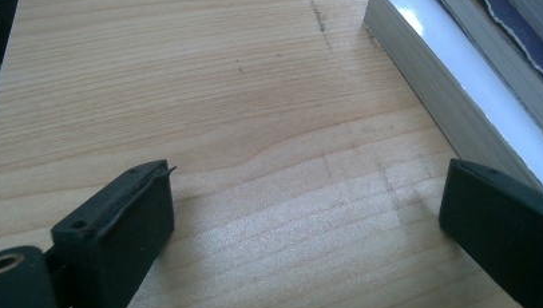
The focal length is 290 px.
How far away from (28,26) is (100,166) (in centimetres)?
9.7

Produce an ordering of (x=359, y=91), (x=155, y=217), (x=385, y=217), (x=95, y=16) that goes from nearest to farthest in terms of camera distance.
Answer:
(x=155, y=217), (x=385, y=217), (x=359, y=91), (x=95, y=16)

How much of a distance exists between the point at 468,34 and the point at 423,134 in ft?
0.133

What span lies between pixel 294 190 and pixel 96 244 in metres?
0.064

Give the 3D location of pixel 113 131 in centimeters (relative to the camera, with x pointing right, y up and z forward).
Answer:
(-6.4, 0.9, 11.7)

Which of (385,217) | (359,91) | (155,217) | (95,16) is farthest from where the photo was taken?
(95,16)

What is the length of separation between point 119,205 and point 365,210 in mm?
75

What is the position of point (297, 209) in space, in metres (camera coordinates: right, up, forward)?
(0.009, -0.019, 0.100)

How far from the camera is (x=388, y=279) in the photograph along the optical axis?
89 mm

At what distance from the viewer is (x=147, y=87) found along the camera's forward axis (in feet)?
0.415

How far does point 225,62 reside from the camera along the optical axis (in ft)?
0.433

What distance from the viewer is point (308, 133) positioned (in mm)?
114

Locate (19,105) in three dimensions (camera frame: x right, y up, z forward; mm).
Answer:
(-108, 21, 124)

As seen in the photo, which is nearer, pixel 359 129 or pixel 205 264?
pixel 205 264

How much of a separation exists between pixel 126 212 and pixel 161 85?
79 millimetres

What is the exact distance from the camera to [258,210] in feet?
0.330

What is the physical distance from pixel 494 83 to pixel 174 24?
0.455ft

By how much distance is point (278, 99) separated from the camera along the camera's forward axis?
12.2 cm

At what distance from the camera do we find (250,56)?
13.3cm

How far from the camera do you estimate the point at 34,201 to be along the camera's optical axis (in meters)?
0.104

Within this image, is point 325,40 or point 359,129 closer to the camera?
point 359,129

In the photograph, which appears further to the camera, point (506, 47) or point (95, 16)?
point (95, 16)

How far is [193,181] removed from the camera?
106 millimetres
